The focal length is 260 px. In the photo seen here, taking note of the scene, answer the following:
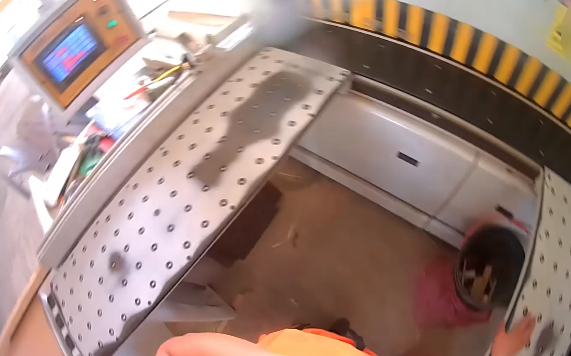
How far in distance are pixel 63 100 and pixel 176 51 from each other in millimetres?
1073

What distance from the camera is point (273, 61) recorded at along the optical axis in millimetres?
920

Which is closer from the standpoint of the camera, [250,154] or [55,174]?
[250,154]

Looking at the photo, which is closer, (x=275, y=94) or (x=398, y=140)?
(x=275, y=94)

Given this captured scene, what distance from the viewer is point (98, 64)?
1.894ft

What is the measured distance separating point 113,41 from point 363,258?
4.824 feet

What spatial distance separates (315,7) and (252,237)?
1.321m

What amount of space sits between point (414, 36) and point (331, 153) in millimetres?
698

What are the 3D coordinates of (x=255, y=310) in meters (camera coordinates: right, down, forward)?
(-0.165, 0.796, 1.411)

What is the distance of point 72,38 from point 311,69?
31.94 inches

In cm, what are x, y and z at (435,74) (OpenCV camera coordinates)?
(59.0, -38.0, 82.9)

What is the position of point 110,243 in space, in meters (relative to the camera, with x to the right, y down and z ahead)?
(-0.557, 0.229, 0.687)

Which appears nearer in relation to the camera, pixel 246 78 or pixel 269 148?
pixel 269 148

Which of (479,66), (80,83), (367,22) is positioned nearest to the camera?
(80,83)

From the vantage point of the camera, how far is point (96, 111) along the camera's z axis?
3.514 feet

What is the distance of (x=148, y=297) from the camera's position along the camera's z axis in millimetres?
588

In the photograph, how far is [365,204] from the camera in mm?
1385

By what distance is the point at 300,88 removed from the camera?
0.845m

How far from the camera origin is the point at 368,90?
33.95 inches

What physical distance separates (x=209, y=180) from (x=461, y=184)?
89.6 cm

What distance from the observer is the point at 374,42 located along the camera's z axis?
0.991m

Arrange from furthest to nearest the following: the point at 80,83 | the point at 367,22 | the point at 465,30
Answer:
the point at 367,22, the point at 465,30, the point at 80,83

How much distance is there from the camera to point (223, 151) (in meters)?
0.773
